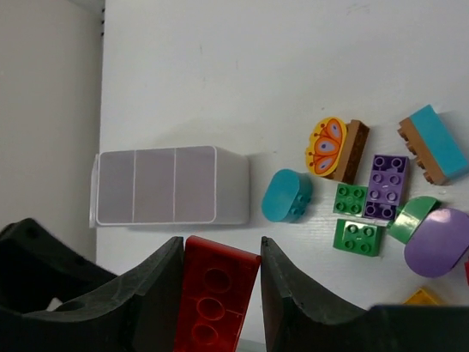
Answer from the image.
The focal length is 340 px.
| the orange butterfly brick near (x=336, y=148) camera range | 13.5 inches |
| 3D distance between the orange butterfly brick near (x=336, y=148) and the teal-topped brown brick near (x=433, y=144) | 3.4 inches |
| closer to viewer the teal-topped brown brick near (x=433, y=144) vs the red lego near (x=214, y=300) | the red lego |
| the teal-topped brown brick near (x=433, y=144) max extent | 2.6 inches |
